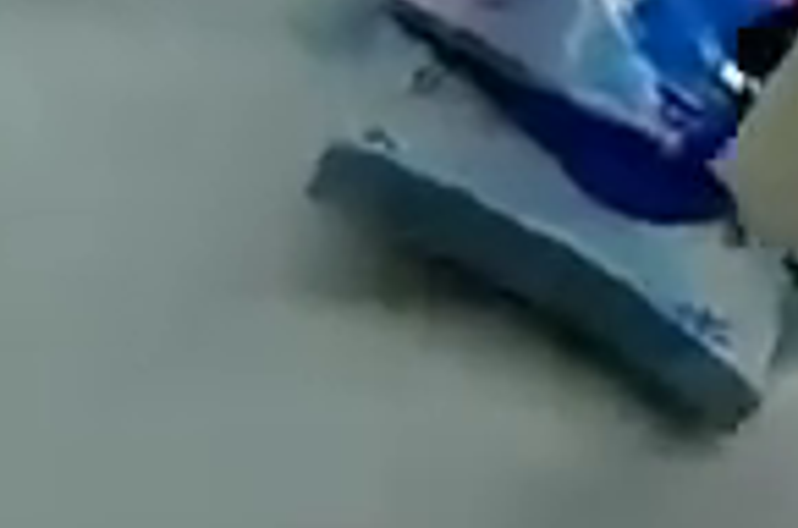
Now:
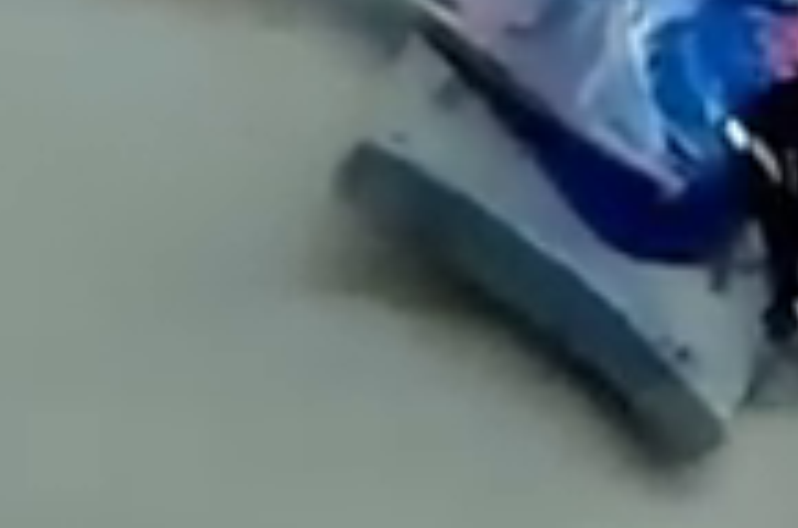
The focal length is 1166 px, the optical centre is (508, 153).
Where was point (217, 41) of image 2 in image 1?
[180, 59]
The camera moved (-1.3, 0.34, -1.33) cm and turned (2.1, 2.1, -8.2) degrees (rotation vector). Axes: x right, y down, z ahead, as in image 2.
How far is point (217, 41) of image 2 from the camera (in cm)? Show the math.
Match in image 1: (180, 59)
Lens distortion: too large to triangulate
Depth by eye: about 28.6 cm
